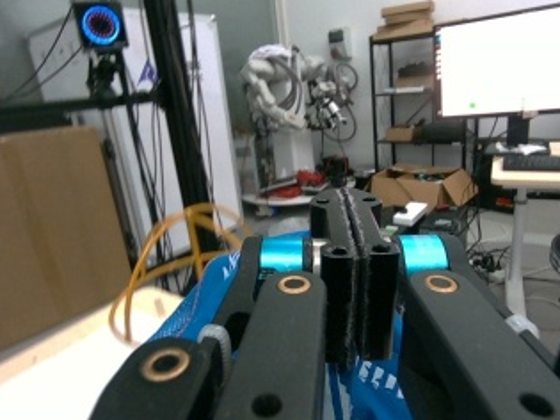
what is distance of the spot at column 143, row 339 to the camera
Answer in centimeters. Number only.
61.4
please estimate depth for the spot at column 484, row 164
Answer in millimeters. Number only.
2589
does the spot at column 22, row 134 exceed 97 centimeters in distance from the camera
Yes
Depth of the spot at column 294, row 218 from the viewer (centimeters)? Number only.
295.4
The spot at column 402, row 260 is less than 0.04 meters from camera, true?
No
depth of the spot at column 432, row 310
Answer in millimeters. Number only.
62
